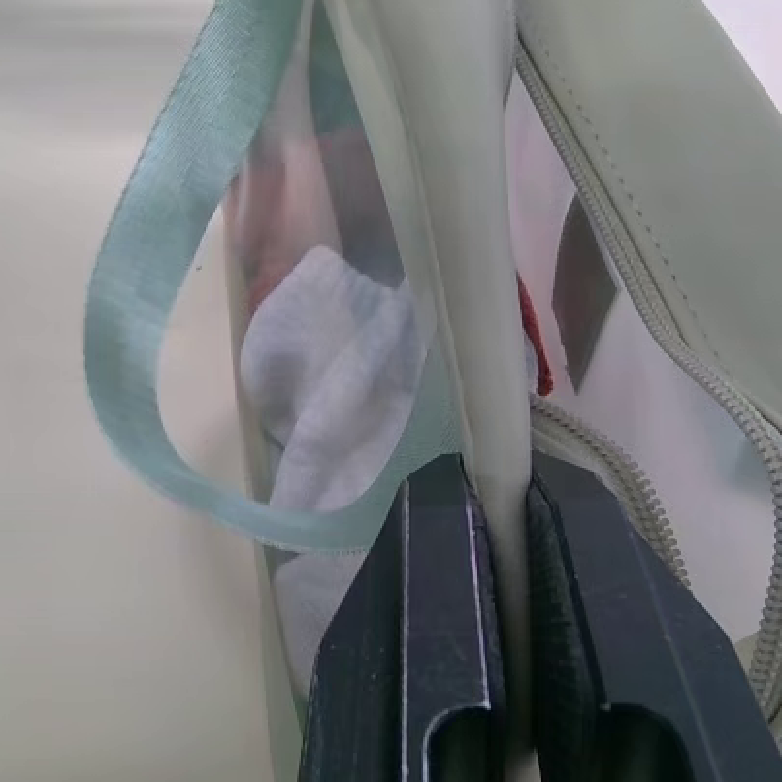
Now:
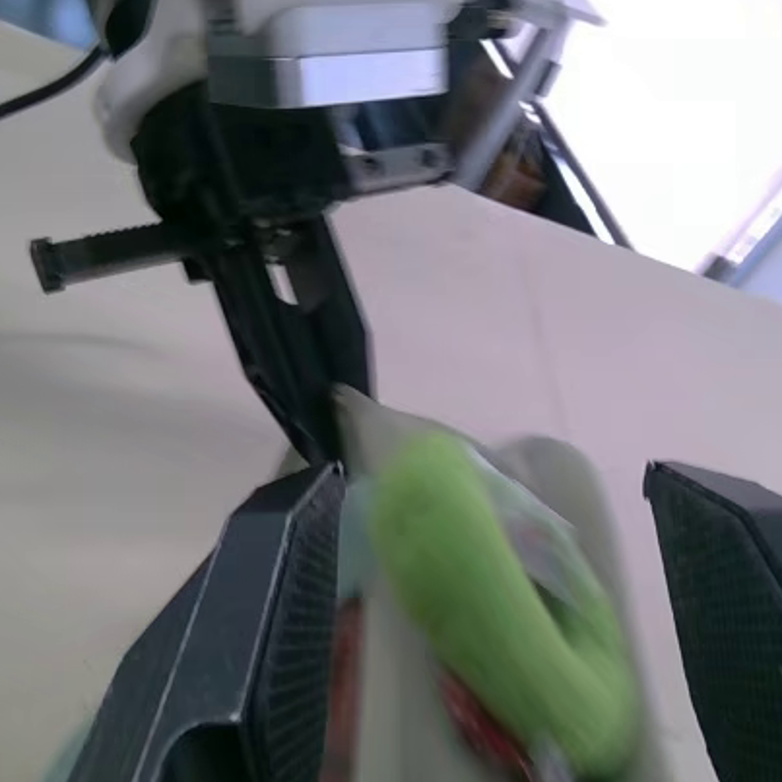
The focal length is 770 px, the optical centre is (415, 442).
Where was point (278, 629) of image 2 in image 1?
on the gripper
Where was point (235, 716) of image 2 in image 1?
on the gripper
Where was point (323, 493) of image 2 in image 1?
on the gripper
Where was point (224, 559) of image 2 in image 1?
on the gripper
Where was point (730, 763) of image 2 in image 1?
on the gripper
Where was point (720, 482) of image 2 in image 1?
on the gripper
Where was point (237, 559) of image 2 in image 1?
on the gripper
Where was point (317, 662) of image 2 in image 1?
on the gripper
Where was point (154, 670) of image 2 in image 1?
on the gripper
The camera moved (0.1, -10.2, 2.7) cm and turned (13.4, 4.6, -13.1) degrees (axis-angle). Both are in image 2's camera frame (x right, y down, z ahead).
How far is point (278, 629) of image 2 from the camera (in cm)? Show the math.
In image 1: it moves with the camera, so can't triangulate
Depth by eye ≈ 6.7 cm
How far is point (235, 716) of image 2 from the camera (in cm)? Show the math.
In image 1: it moves with the camera, so can't triangulate
Depth by eye ≈ 5.8 cm
